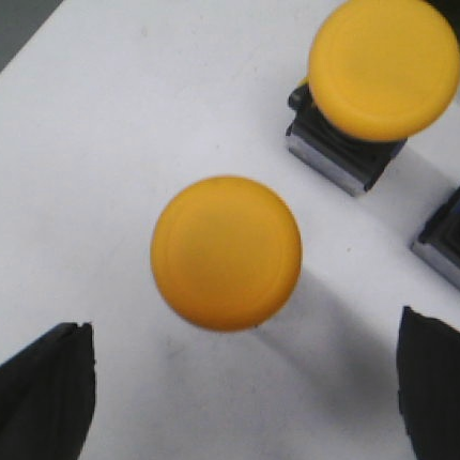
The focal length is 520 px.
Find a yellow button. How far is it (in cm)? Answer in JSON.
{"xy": [227, 248], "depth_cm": 12.8}
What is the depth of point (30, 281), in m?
0.21
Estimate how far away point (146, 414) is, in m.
0.20
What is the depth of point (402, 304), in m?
0.20
